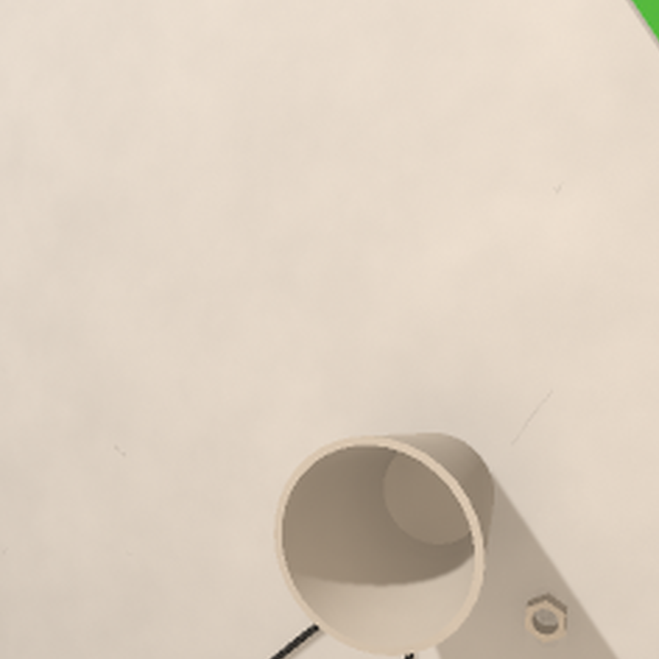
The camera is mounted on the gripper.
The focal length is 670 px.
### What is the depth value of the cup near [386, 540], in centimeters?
The cup near [386, 540] sits about 28.2 cm away.

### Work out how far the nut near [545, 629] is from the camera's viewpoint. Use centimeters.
I'd say 26.9 cm.

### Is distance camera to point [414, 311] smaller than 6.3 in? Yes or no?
no

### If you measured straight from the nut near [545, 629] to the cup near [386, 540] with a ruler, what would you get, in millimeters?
Best guess: 76 mm.

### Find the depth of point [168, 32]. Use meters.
About 0.348 m.

